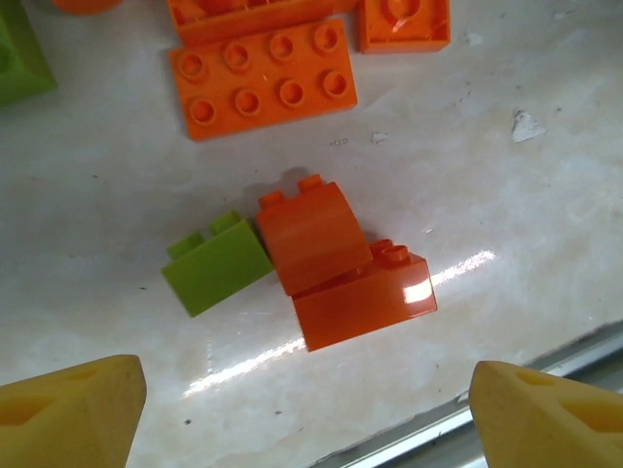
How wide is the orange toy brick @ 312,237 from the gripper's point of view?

3.1 cm.

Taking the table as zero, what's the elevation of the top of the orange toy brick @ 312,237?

3.1 cm.

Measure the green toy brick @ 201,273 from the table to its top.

3.2 cm.

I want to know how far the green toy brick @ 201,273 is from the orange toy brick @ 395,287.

6.4 cm.

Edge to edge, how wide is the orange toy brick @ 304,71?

3.0 cm.

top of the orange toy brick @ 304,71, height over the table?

1.5 cm.

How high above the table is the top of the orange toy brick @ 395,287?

3.3 cm.

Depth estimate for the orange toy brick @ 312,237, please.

12.7 cm.

